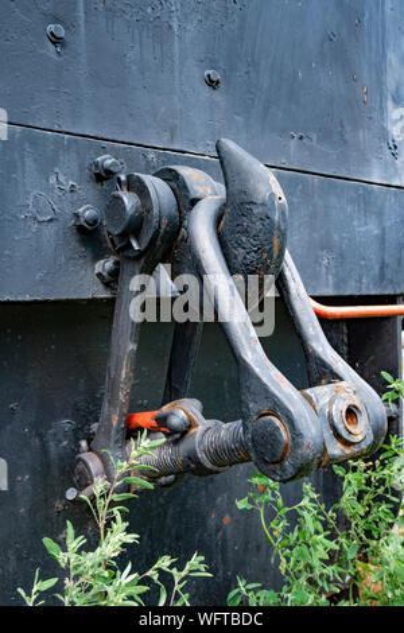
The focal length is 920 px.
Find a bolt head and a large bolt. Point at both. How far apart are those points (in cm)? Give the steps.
Bolt head: at (123, 214), depth: about 121.5 cm
Large bolt: at (270, 439), depth: about 103.7 cm
Gap in the image plane: about 32.8 cm
Depth gap = 121.5 - 103.7 = 17.8 cm
Distance = sqrt(gap in the image plane^2 + depth gap^2) = sqrt(32.8^2 + 17.8^2) = 37.3 cm
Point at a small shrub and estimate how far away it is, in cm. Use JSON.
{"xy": [112, 543], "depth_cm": 101.0}
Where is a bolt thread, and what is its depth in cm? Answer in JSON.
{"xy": [225, 445], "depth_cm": 112.6}
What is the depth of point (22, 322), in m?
1.325
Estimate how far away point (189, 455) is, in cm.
119.0
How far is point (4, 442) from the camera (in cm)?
131.0
